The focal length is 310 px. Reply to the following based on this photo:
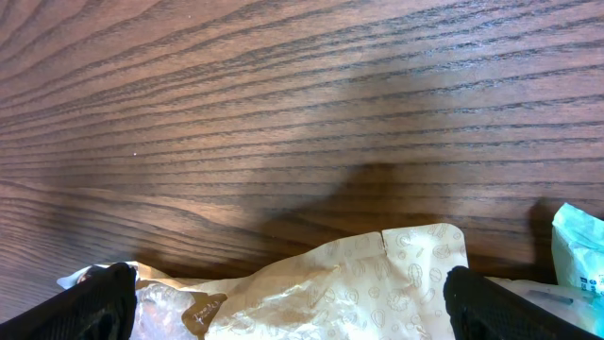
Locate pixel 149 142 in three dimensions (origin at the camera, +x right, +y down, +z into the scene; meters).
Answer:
(-0.087, -0.015, 0.177)

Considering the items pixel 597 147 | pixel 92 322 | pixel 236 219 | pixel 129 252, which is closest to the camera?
pixel 92 322

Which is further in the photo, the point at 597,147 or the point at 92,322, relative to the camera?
the point at 597,147

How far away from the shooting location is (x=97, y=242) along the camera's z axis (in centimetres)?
20.6

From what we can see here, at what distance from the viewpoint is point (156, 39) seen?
6.44 inches

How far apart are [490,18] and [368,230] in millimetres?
100

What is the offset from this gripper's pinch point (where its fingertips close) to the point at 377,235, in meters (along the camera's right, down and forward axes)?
(0.035, -0.005, 0.041)

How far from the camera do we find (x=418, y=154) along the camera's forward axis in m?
0.13

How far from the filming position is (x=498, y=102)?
0.391 feet

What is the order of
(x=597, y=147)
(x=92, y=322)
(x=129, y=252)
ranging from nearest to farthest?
(x=92, y=322) < (x=597, y=147) < (x=129, y=252)

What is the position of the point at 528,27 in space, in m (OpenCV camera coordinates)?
(0.085, -0.052, 0.112)

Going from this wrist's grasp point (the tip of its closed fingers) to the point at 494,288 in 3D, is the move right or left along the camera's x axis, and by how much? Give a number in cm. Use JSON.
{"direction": "right", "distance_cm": 4.9}

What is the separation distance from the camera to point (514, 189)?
0.12 metres

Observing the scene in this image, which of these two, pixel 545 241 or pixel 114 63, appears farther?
pixel 114 63

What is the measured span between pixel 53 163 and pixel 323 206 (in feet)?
0.62

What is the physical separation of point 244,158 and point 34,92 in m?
0.16

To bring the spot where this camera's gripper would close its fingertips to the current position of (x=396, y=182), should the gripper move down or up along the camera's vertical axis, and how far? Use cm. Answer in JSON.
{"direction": "up", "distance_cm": 2.8}

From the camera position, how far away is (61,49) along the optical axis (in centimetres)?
18.6

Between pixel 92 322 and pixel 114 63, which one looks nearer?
pixel 92 322

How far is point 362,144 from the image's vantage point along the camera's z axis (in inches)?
5.46

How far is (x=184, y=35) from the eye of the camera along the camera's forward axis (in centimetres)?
15.8

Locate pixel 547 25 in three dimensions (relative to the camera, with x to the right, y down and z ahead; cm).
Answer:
(9.0, -5.2, 11.0)

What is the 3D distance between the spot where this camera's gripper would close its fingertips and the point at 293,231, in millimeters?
63

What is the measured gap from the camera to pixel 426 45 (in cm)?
12.4

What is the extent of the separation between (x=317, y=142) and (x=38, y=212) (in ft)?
0.71

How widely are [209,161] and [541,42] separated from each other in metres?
0.15
